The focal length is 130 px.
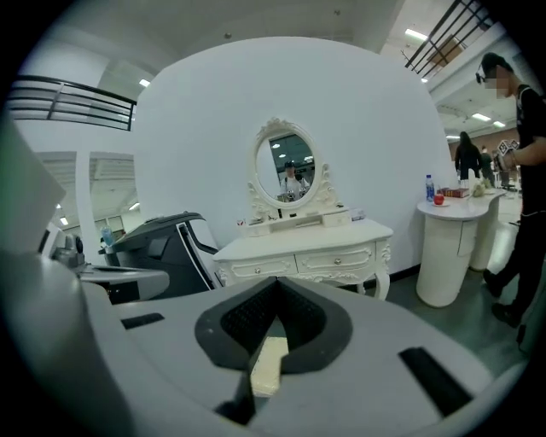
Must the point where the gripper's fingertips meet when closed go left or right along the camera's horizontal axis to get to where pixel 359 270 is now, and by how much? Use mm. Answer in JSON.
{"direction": "right", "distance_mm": 432}

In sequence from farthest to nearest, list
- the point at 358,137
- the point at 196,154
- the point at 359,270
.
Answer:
the point at 196,154, the point at 358,137, the point at 359,270

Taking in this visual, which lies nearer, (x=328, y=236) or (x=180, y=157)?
(x=328, y=236)

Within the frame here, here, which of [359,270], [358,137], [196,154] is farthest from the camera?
[196,154]

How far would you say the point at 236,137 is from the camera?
980 mm

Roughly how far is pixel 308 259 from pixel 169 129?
6.292 feet

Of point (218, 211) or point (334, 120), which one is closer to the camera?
point (334, 120)

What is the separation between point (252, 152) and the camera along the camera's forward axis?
0.990 m

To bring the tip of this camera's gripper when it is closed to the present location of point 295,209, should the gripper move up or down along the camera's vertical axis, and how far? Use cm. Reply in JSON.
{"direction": "up", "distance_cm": 9.9}

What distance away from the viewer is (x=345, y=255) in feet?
1.831

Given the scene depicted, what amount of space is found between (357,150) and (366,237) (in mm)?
685

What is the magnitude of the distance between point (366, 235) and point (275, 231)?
625 mm

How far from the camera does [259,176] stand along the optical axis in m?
1.041

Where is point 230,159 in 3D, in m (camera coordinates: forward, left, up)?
(1.021, 0.377, 0.483)

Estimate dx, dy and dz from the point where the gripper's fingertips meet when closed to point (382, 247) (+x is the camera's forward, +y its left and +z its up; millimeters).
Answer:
(414, -540, -103)

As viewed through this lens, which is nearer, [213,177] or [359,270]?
[359,270]

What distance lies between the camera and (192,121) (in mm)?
1020

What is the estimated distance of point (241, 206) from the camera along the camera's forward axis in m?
1.069

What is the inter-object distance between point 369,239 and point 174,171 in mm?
1757

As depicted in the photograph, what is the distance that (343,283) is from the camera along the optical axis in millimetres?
587

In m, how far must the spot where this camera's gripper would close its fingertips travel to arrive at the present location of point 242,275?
0.690

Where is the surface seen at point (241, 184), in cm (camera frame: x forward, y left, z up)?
(103.9, 27.5, 25.7)

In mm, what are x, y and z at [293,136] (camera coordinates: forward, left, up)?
(936, -145, 630)

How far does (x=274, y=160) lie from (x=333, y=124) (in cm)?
54.6

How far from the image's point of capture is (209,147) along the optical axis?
1038 mm

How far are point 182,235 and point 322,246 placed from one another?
33.50 inches

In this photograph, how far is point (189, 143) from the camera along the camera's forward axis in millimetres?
1067
